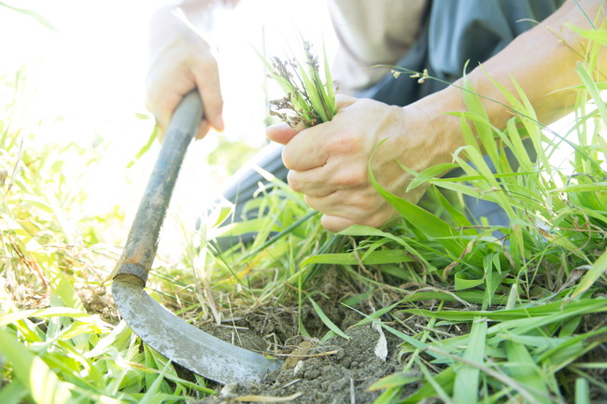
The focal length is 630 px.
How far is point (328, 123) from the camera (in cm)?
44.4
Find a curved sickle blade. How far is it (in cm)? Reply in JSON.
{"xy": [187, 340], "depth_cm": 39.1}
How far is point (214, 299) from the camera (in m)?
0.462
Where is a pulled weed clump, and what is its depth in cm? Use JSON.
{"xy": [303, 89], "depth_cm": 43.5}
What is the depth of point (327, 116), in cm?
45.0
